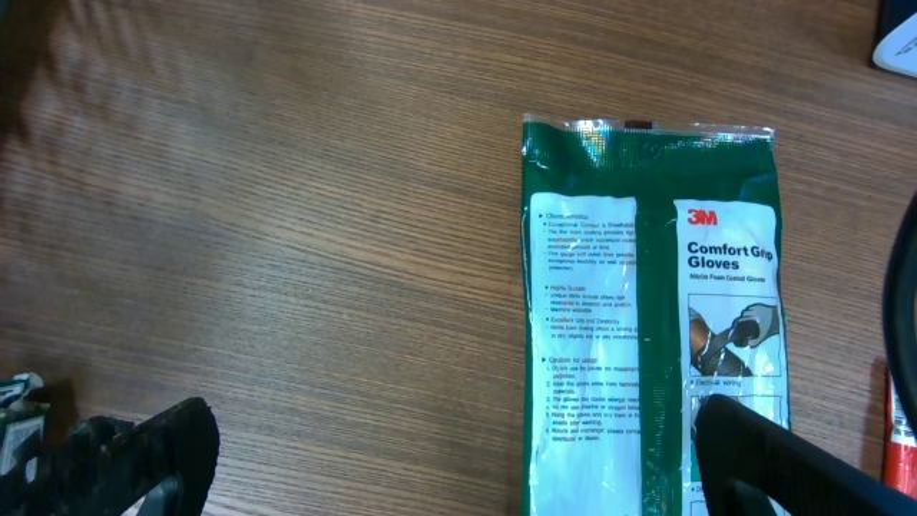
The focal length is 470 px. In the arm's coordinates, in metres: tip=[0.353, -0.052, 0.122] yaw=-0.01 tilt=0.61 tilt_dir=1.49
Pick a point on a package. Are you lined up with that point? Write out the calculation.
Package: at (651, 195)
Where the gripper would land if it went straight down: (444, 368)
Offset right in the image ≈ 0.103 m
Offset up in the image ≈ 0.087 m
Image right, in the arm's axes = (cos(yaw), sin(yaw)) = (cos(-0.01), sin(-0.01)) = (1.000, -0.010)
Image up, in the arm's axes = (-sin(yaw), cos(yaw)) = (0.010, 1.000)
Move = offset right * image right + offset up * image up = 0.103 * (1.000, -0.010) + 0.087 * (0.010, 1.000) = (0.104, 0.086) m
Goal = tip + move = (0.353, -0.052) + (0.104, 0.086) = (0.457, 0.034) m
Length of the move = sqrt(0.104^2 + 0.086^2) = 0.135 m
Lined up (within 0.02 m)? 0.135 >= 0.02, so no
